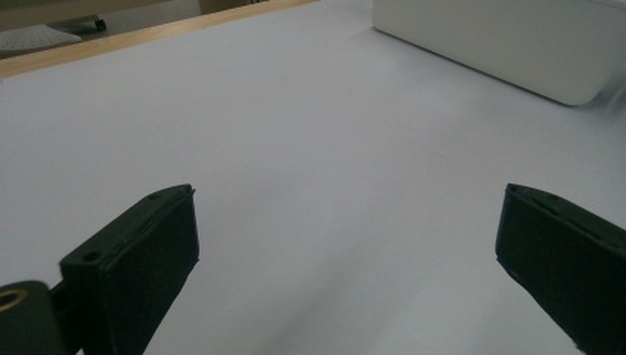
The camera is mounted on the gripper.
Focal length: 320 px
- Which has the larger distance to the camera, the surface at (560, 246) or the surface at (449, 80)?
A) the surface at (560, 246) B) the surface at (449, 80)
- B)
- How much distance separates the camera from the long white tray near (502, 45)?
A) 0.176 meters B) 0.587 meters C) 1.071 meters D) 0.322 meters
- D)
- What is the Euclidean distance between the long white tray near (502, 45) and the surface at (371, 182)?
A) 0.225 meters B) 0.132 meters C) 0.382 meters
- A)
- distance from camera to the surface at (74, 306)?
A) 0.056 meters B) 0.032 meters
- A)
